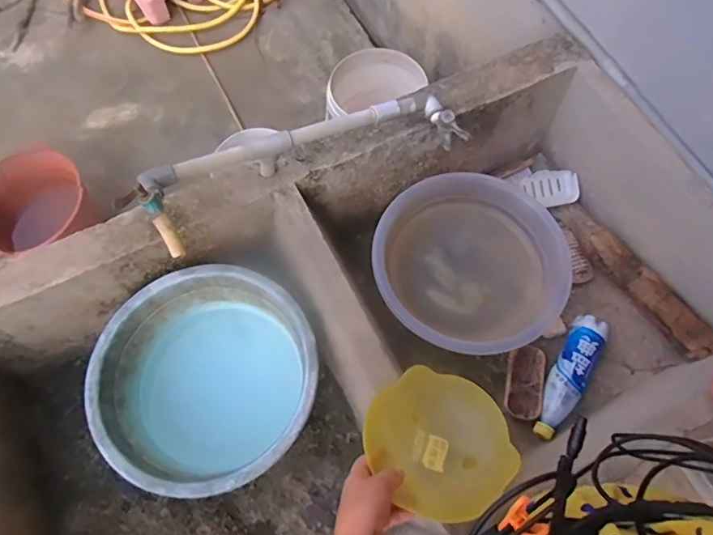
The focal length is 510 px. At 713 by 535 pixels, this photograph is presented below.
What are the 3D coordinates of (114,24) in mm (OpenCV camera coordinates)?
(-966, -971, 2033)

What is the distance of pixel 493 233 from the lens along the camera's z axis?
3.333ft

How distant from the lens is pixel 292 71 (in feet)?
6.276

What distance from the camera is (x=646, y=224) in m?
0.958

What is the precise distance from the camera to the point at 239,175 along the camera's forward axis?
34.78 inches

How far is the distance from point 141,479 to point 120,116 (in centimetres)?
147.9

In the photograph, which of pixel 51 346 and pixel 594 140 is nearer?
pixel 51 346

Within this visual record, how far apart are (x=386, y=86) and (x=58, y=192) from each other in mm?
1064

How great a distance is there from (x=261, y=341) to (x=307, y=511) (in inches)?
17.62

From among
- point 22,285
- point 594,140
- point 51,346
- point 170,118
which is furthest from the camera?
point 170,118

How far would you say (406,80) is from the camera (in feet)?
5.207

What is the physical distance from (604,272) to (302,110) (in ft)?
4.310

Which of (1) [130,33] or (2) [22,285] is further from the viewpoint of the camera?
(1) [130,33]

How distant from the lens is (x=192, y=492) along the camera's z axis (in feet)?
2.345

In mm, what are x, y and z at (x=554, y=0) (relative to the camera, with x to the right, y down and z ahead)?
(410, -553, 1053)

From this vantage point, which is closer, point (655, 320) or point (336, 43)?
point (655, 320)

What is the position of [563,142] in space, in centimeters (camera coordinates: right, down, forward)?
(43.3, -26.1, 106.6)

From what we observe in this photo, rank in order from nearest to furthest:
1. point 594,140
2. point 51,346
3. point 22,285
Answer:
point 22,285, point 51,346, point 594,140

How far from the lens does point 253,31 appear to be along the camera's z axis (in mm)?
2038

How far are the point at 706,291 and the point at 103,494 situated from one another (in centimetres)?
109.2

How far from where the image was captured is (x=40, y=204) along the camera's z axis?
1.544 m

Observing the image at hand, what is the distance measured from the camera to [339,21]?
205.8 cm

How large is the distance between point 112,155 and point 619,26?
1.535 meters
